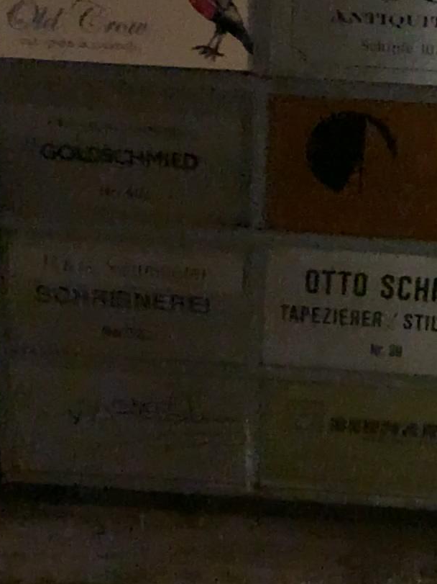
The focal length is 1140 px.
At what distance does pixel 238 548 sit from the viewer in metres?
1.67

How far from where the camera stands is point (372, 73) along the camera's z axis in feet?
4.40

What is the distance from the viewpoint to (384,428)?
1.57 meters

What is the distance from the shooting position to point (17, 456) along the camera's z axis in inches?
66.1

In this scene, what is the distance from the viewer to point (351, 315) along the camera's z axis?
1.49 metres

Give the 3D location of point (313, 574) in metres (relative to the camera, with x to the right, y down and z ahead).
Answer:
(0.13, 0.39, 1.60)

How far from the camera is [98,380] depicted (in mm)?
1605

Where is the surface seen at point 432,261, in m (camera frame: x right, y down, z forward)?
(0.27, -0.04, 1.44)

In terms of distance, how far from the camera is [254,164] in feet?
4.65

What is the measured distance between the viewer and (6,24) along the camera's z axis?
1367mm

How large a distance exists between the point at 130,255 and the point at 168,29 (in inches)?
12.3

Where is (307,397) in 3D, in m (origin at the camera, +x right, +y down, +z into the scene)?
(0.12, 0.14, 1.56)

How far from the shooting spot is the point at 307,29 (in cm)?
133
